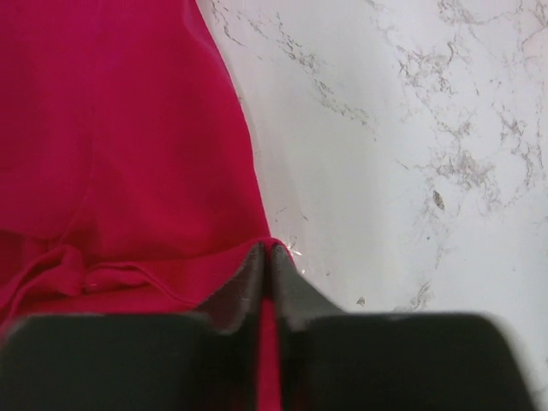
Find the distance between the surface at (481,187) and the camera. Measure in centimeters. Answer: About 22 cm
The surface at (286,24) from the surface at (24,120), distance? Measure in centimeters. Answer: About 15 cm
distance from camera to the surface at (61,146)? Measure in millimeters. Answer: About 164 mm
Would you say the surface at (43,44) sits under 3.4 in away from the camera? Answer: No
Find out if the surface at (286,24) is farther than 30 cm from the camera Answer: No
